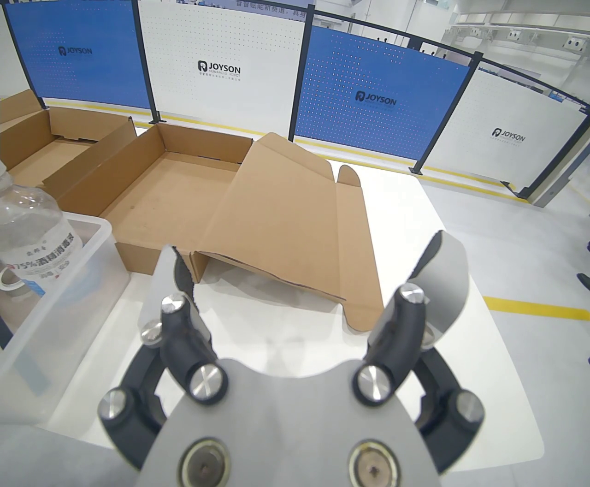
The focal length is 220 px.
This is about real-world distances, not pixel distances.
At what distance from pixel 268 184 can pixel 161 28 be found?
8.115ft

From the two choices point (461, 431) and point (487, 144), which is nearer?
point (461, 431)

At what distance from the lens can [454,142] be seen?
223.9cm

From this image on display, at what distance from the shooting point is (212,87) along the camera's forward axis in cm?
210.6

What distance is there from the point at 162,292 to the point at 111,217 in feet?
1.18

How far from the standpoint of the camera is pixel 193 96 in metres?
2.18

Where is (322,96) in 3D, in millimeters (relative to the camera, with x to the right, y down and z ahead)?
(275, -1323, 2084)

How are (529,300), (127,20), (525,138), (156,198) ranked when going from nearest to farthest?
(156,198), (529,300), (127,20), (525,138)

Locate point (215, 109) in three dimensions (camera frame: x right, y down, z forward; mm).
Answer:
(-821, -1308, 2264)

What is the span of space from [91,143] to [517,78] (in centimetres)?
308.0

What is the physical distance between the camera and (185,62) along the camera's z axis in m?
1.97

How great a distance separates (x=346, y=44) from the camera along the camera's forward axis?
178.2 centimetres

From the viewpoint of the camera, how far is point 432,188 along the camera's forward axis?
2225 millimetres

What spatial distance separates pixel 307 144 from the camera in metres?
2.43

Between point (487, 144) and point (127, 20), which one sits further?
point (487, 144)

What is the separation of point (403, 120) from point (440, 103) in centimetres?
34.7

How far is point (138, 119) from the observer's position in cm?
228.3
